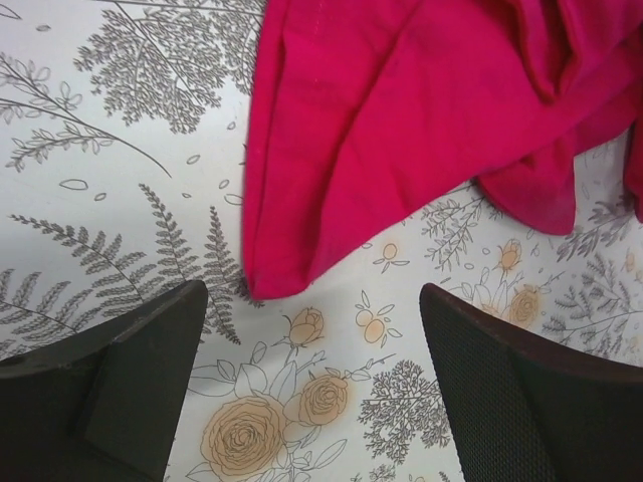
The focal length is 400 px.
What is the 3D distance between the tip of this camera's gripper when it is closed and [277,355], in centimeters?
4.9

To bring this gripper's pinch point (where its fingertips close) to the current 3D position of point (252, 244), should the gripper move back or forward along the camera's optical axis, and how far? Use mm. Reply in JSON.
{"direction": "forward", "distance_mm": 20}

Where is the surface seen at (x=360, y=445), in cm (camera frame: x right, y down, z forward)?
(2.5, 10.6, 20.7)

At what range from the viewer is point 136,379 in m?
0.094

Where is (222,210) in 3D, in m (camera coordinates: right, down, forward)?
(-0.038, -0.014, 0.165)

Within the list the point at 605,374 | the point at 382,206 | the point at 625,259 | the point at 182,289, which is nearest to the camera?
the point at 605,374

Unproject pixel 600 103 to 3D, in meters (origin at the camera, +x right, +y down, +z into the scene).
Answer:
(0.165, -0.081, 0.224)

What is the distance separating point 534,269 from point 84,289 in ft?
0.826

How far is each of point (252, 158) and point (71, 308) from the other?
0.297 feet

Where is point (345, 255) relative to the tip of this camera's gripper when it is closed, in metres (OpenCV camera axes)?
(0.016, -0.013, 0.034)

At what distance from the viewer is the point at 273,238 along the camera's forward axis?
171 millimetres

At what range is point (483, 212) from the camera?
228 millimetres

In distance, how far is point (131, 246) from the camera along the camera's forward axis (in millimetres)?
152

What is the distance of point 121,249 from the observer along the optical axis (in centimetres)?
15.0

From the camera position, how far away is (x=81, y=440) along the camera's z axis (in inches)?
2.85

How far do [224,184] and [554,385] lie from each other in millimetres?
135

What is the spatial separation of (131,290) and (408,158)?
0.450 feet

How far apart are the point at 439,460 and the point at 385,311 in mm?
104

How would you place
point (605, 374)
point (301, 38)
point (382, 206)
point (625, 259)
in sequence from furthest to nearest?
point (625, 259), point (382, 206), point (301, 38), point (605, 374)

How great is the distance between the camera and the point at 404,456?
0.723 feet

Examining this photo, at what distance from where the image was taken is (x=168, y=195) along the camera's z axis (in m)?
0.156

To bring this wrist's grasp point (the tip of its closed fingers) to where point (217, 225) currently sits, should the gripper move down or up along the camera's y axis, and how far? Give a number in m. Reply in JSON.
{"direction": "up", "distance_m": 0.026}

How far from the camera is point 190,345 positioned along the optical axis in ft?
0.442

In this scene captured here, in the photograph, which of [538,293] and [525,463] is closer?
[525,463]

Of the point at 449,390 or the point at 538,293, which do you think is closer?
the point at 449,390

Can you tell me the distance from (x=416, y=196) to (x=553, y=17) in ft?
0.397

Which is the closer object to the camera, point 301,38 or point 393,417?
point 301,38
